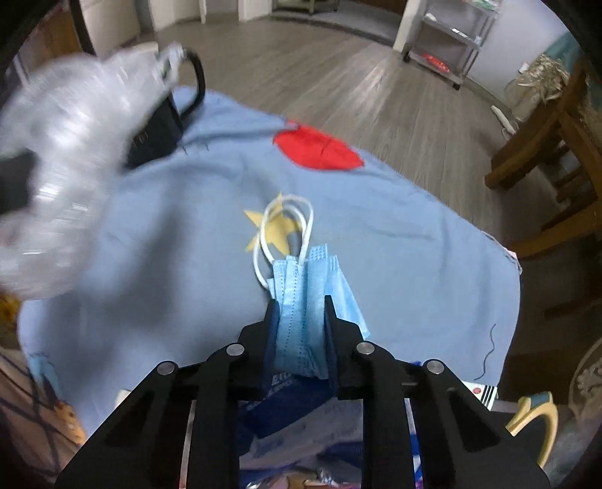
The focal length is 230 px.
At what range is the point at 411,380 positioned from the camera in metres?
0.066

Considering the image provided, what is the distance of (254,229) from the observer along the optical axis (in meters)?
0.179

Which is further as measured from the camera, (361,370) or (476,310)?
(476,310)

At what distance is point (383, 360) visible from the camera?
0.238ft

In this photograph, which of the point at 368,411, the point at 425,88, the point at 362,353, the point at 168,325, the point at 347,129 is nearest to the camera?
the point at 368,411

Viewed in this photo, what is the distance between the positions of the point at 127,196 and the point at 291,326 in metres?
0.200

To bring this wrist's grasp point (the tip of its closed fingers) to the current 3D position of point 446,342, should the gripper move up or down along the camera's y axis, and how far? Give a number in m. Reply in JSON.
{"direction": "down", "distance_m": 0.041}

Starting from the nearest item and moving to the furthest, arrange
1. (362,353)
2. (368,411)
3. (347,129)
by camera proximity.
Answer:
(368,411)
(362,353)
(347,129)

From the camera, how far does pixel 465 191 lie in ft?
1.732

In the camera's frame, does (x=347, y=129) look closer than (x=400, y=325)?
No

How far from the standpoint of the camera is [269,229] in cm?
17.9

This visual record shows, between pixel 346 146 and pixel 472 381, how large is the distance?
0.256 metres

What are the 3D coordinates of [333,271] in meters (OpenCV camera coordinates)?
(0.018, 0.014, 0.135)

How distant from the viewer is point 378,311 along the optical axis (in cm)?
16.3

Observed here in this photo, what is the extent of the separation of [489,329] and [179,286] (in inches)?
10.79

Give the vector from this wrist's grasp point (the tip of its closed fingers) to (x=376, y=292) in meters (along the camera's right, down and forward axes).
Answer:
(0.056, -0.003, 0.039)

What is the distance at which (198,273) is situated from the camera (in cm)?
16.4

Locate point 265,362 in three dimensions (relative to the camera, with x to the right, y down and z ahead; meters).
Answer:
(-0.013, 0.042, 0.076)

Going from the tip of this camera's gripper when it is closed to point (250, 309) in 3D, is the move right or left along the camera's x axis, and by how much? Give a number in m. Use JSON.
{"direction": "left", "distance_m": 0.038}

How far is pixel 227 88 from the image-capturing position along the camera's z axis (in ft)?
2.035

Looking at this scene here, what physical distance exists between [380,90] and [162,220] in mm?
856

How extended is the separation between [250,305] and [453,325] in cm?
16.7

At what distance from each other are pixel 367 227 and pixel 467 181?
0.596m

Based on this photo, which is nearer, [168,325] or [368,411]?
[368,411]

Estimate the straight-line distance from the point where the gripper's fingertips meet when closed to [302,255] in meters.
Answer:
0.037

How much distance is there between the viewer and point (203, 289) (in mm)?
161

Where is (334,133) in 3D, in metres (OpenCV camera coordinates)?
(0.086, -0.302, 0.553)
